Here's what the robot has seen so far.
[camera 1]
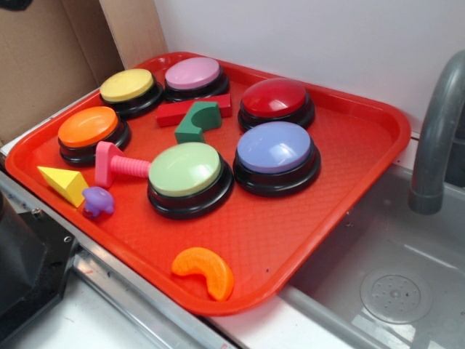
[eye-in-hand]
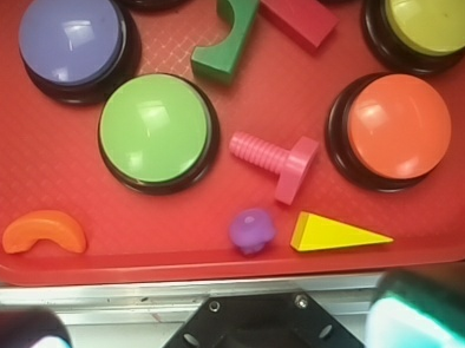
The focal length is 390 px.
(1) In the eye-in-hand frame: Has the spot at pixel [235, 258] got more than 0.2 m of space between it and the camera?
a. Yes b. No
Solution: a
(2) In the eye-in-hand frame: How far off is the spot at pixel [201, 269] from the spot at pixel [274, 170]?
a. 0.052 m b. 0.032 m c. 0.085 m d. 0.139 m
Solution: c
